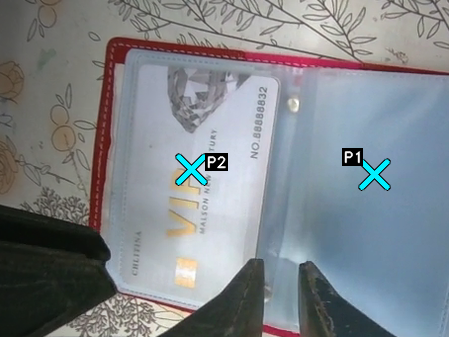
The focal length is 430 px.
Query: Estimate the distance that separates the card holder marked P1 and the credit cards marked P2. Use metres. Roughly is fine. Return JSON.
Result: {"result_m": 0.07}
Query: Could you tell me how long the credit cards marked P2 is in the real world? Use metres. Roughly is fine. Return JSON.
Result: {"result_m": 0.09}
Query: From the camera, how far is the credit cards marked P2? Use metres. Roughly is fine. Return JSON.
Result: {"result_m": 0.16}
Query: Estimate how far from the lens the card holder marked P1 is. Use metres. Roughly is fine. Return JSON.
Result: {"result_m": 0.14}
